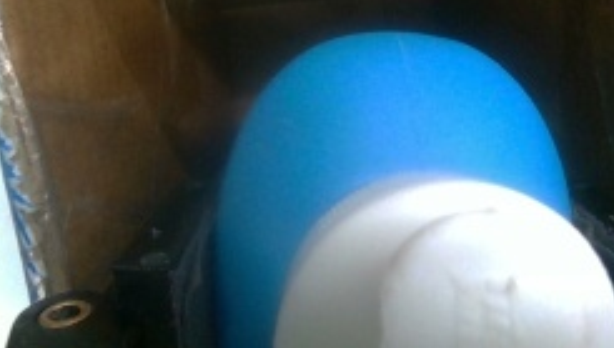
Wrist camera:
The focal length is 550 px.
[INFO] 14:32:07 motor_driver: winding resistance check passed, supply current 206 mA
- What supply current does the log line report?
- 206 mA
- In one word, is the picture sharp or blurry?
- Blurry
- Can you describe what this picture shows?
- A rounded blue object with a smooth white part in front of it sits close to the camera, with black parts at the sides and a brown surface behind.
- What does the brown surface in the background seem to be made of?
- It seems to be made of cardboard.
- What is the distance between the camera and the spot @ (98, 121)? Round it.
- ~4 in
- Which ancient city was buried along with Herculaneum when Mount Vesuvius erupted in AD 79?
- Pompeii
